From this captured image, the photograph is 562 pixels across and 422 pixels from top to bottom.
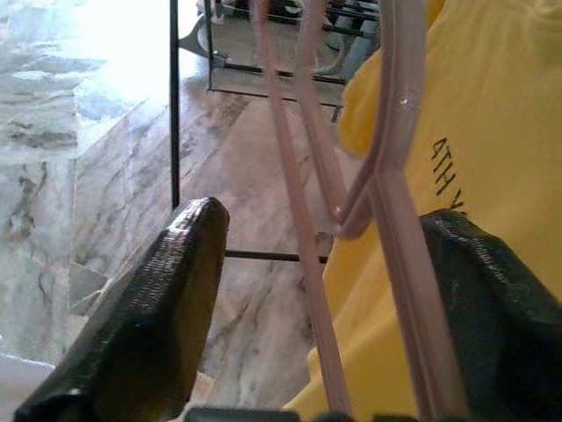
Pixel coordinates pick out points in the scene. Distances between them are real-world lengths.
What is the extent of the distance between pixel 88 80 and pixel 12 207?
53.3 cm

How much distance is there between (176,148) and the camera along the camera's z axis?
0.710 meters

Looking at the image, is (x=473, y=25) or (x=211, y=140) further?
(x=211, y=140)

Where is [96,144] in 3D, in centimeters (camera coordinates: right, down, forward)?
(-54.7, -18.4, 104.6)

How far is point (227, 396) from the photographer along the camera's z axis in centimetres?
72.3

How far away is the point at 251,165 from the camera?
43.19 inches

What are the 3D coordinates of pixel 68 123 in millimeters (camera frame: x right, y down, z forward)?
(-647, -253, 1075)

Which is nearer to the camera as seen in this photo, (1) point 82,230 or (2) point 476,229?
(2) point 476,229

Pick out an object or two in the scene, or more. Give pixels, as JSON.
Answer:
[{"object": "pink hanger", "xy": [386, 177]}]

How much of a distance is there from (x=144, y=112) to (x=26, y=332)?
0.710 metres

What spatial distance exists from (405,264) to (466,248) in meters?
0.013

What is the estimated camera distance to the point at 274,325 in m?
0.824

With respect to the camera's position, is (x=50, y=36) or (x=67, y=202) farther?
(x=50, y=36)

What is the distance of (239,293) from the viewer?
0.853 metres

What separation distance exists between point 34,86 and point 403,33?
1383mm

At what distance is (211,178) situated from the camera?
40.96 inches

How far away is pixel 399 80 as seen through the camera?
8.5cm

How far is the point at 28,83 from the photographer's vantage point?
1.147m
